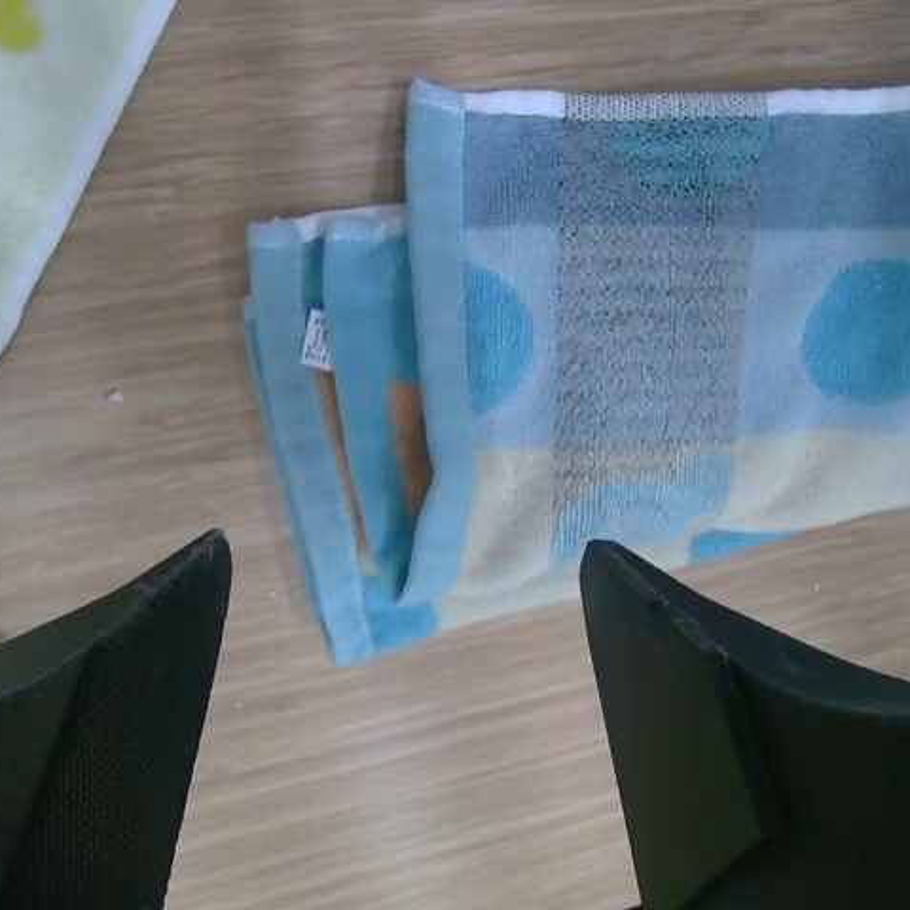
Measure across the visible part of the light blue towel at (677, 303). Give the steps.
Physical size ≈ 14.8 cm
Edges: (677, 95), (677, 565)
Size in pixels = 565 - 95 = 470 px
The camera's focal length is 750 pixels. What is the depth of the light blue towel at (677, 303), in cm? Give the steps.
Depth = focal length * physical size / size in pixels = 750 * 14.8 / 470 = 23.6 cm
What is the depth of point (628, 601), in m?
0.115
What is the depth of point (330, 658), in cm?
23.0
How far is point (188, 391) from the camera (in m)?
0.208
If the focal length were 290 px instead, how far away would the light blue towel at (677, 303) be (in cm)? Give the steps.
Depth = focal length * physical size / size in pixels = 290 * 14.8 / 470 = 9.1 cm
